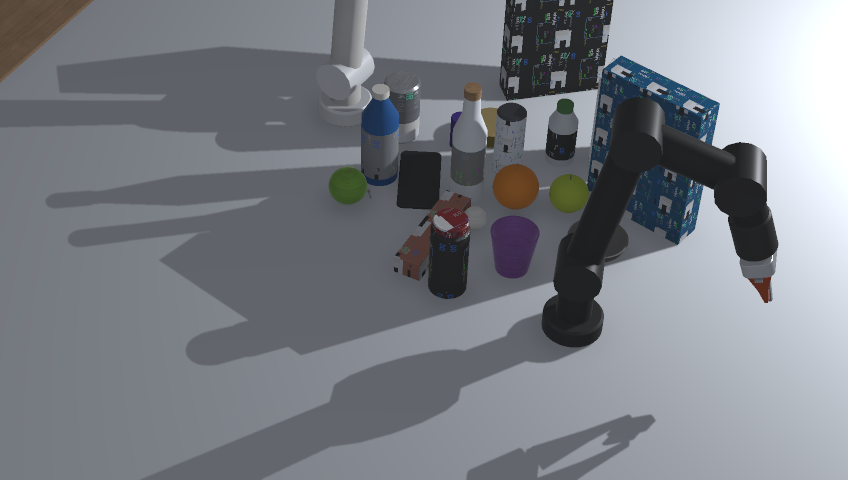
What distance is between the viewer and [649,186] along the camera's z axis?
2673 mm

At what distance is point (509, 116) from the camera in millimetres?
2735

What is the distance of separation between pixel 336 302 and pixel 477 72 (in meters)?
0.69

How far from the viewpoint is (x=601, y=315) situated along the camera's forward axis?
8.263ft

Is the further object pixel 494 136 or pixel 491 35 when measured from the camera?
pixel 491 35

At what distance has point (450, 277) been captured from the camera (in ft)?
8.35

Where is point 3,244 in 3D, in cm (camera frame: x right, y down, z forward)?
(-71.1, 0.8, 264.8)

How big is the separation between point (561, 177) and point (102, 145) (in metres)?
0.84

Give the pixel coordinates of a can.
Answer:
(509,135)

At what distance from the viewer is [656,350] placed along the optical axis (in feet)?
8.25

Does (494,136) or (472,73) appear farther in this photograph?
(472,73)

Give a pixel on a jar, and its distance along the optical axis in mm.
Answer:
[449,253], 2508 mm

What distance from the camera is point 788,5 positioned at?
326.4 centimetres

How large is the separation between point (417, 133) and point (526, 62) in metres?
0.25

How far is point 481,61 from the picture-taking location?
308.2 cm

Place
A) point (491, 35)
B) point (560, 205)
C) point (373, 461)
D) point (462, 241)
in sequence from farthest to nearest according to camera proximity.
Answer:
point (491, 35) > point (560, 205) > point (462, 241) > point (373, 461)

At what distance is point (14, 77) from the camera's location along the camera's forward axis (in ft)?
9.82

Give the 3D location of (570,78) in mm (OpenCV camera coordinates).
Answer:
(280, -308, 2991)

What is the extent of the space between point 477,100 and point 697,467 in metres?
0.72
